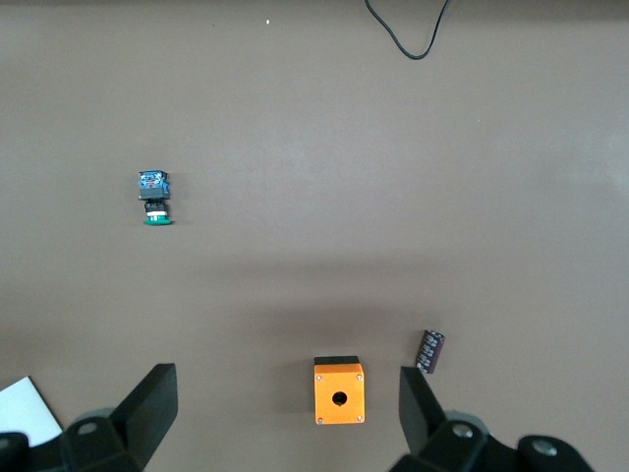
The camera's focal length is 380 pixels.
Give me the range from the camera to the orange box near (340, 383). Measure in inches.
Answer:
Somewhere near 21.8 in.
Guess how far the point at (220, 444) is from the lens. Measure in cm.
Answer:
Around 62.1 cm.
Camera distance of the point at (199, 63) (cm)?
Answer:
The point at (199, 63) sits about 56.7 cm away.
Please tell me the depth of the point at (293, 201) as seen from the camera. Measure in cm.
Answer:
I'd say 58.9 cm.
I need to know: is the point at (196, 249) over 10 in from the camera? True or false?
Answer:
true
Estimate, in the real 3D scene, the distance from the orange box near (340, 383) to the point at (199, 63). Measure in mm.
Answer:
They're about 520 mm apart.
